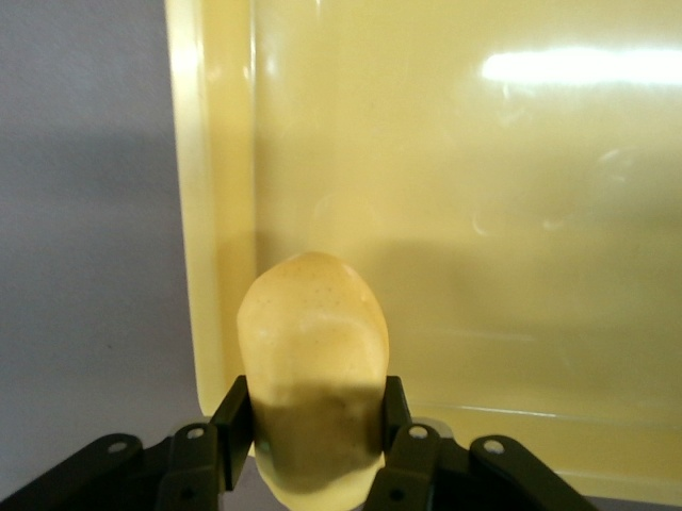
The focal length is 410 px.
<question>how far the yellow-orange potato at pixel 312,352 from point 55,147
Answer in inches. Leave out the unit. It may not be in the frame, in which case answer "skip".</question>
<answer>7.5</answer>
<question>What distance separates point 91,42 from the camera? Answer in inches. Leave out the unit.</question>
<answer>7.8</answer>
